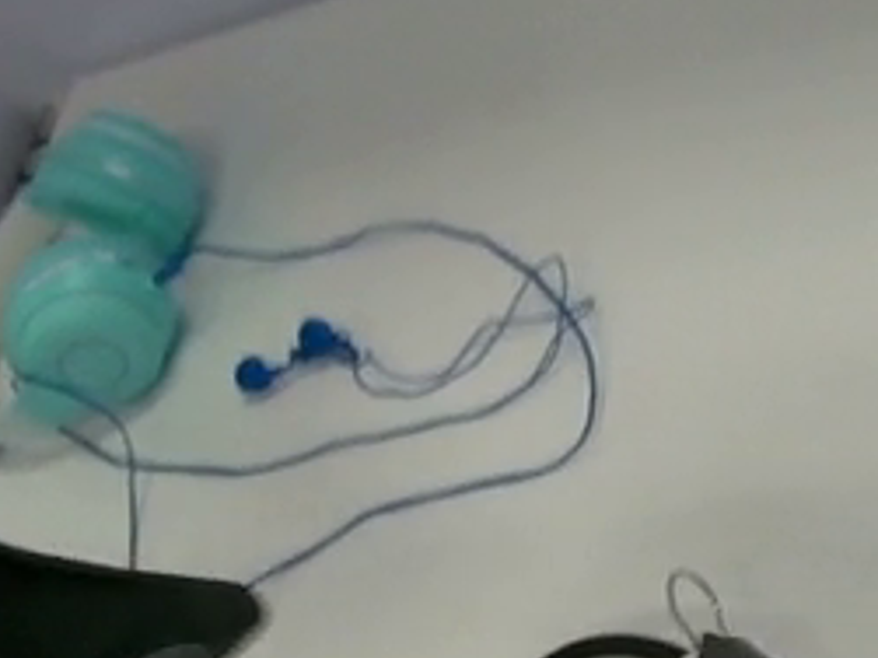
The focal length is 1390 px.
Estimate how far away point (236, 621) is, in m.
0.355
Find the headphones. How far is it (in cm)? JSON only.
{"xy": [68, 302], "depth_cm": 65.1}
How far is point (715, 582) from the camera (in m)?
0.479
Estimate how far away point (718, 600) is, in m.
0.475
